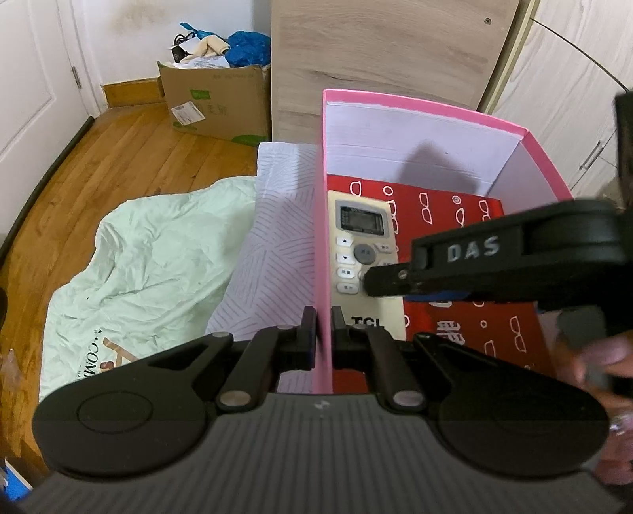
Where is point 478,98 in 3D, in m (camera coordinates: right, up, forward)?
(0.333, 0.311, 0.505)

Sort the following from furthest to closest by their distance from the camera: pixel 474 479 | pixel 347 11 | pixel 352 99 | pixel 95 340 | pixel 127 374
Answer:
1. pixel 95 340
2. pixel 347 11
3. pixel 352 99
4. pixel 127 374
5. pixel 474 479

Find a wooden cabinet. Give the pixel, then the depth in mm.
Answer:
(376, 51), 470 mm

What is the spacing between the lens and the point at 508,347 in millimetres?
189

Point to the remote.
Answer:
[362,237]

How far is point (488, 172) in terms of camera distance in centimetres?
25.9

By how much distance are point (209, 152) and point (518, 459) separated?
0.913 m

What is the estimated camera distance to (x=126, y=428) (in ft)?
0.142

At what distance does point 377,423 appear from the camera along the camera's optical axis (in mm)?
54

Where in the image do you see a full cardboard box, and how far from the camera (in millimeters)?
[217, 103], 699 millimeters

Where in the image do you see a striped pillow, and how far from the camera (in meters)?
(276, 221), 0.268 meters

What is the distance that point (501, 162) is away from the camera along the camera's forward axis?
0.244 m

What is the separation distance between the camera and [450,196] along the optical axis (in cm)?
27.7

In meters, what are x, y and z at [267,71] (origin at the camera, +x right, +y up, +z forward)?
(-0.128, 0.418, 0.615)

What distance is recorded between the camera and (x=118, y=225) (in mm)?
568

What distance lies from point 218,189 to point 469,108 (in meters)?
0.613

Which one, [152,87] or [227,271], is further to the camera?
[152,87]

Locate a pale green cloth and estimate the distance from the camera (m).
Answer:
(150,269), 0.566 m

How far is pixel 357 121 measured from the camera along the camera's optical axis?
237 millimetres

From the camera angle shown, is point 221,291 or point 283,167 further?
point 221,291

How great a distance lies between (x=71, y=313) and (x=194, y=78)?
2.145 feet

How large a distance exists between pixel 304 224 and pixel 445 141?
150mm
